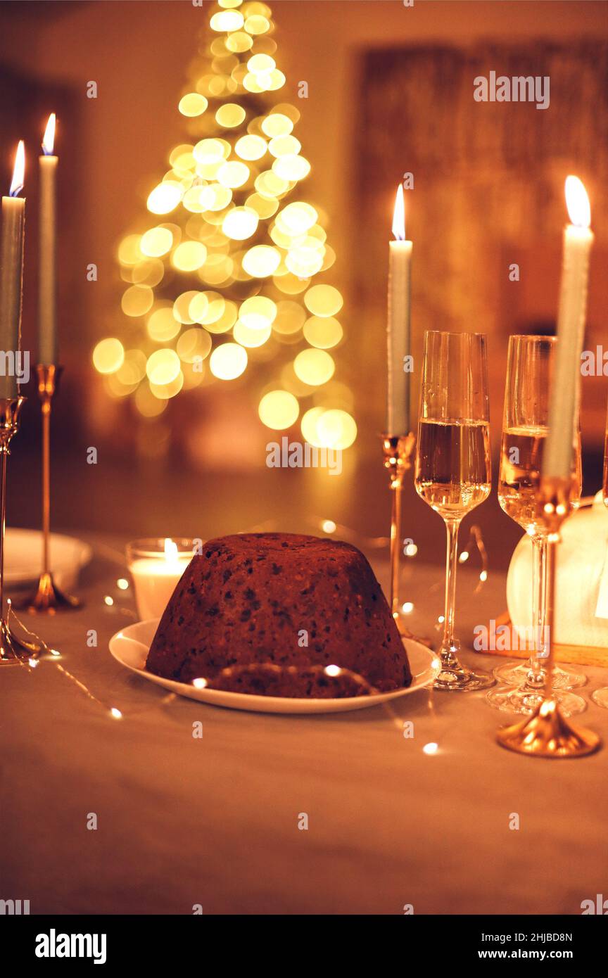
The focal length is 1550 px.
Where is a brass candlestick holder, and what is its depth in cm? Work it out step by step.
Location: (547, 712)
Opposite edges: (549, 757), (553, 479)
Apparent size = sqrt((553 - 549)^2 + (757 - 479)^2) = 278 px
Physical size ≈ 16.7 cm
Distance = focal length * physical size / apparent size = 1550 * 16.7 / 278 = 93.1 cm
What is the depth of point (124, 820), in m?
0.895
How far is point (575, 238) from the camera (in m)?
0.845
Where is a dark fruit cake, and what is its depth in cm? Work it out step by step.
Location: (281, 621)
Opposite edges: (165, 611), (398, 633)
Apparent size = sqrt((398 - 165)^2 + (633 - 611)^2) = 234 px
Physical size ≈ 14.6 cm
Distance = focal length * physical size / apparent size = 1550 * 14.6 / 234 = 96.7 cm
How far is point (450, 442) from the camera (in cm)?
105.4
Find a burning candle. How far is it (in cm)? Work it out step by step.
Location: (569, 335)
Opposite edges: (557, 475), (580, 182)
Apparent size = sqrt((580 - 557)^2 + (475 - 182)^2) = 294 px
Physical size ≈ 16.1 cm
Distance = focal length * physical size / apparent size = 1550 * 16.1 / 294 = 84.9 cm
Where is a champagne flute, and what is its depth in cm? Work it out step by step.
Location: (525, 514)
Opposite edges: (525, 335), (534, 708)
Apparent size = sqrt((534 - 525)^2 + (708 - 335)^2) = 373 px
Physical size ≈ 24.4 cm
Distance = focal length * physical size / apparent size = 1550 * 24.4 / 373 = 101.4 cm
